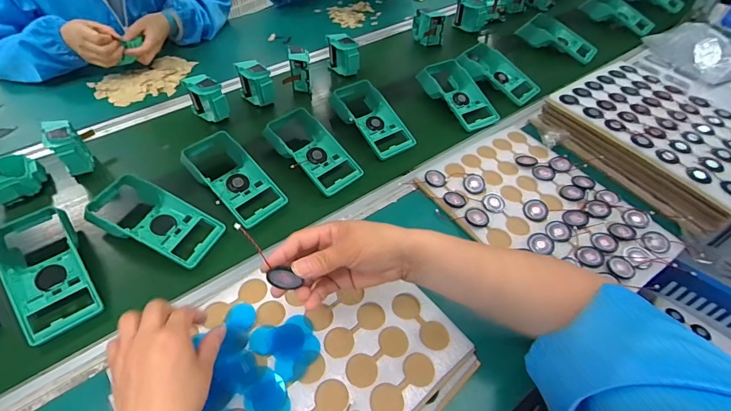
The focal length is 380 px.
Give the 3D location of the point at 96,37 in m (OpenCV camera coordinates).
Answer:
(-0.518, -0.322, 0.725)

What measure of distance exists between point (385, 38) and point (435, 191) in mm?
578

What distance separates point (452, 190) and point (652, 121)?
0.384 meters

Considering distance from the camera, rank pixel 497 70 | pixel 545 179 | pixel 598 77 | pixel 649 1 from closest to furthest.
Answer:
pixel 545 179 → pixel 598 77 → pixel 497 70 → pixel 649 1

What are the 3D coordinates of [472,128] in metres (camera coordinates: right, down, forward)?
(0.209, -0.149, 0.735)

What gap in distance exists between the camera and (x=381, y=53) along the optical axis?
962 mm

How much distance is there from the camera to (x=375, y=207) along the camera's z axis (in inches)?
23.55

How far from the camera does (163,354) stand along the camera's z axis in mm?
299

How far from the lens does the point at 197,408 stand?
0.981ft

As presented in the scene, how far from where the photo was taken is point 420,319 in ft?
1.483

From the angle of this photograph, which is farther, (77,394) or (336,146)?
(336,146)

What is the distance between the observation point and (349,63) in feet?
2.757

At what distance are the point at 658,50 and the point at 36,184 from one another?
1338 mm

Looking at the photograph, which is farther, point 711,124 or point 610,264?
point 711,124

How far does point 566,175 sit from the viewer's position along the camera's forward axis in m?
0.637

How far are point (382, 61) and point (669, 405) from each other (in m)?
0.870

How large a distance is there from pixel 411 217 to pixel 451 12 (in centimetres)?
70.5

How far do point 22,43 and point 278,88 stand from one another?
1.679ft

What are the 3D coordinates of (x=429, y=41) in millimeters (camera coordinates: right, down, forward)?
(161, -413, 952)

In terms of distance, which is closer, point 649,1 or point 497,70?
point 497,70

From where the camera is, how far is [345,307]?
45.4cm

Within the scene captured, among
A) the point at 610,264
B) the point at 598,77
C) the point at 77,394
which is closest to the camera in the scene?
the point at 77,394

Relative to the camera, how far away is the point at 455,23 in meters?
1.032
